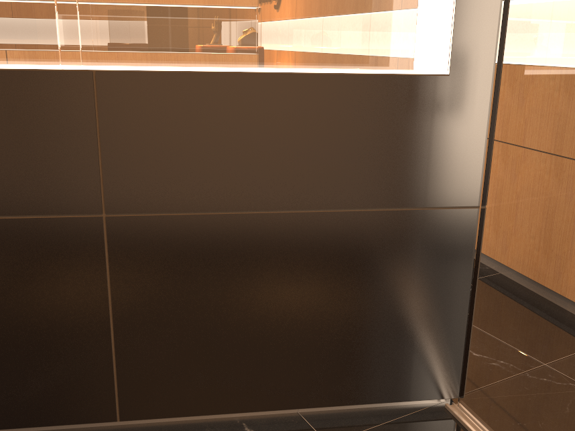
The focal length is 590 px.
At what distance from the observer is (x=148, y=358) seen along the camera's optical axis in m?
2.37

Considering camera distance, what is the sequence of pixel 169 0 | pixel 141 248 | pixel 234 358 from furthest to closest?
1. pixel 234 358
2. pixel 141 248
3. pixel 169 0

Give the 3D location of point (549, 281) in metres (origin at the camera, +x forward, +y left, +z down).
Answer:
(2.04, -0.90, 0.23)

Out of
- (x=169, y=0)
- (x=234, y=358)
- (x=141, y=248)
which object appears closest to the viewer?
(x=169, y=0)

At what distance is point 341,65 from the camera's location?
216 centimetres

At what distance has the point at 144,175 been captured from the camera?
2170mm

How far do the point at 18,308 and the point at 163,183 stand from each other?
724 millimetres

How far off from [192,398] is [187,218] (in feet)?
2.53

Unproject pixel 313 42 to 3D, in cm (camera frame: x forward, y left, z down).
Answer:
(212, -9, -62)

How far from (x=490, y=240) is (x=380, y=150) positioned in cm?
57

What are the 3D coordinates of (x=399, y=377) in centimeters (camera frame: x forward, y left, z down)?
(256, -48, 70)

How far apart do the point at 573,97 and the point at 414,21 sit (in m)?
0.62

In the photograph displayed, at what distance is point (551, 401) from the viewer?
2.08m

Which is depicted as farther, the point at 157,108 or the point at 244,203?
the point at 244,203

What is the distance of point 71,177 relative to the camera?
2.13m

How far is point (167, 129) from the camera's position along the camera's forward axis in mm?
2134

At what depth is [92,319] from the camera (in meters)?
2.30

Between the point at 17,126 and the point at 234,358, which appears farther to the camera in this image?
the point at 234,358

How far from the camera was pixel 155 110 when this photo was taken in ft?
6.92

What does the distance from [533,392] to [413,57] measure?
130 centimetres

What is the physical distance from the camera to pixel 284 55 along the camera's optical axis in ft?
6.97

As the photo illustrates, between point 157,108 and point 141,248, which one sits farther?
point 141,248

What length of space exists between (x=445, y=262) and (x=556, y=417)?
69cm
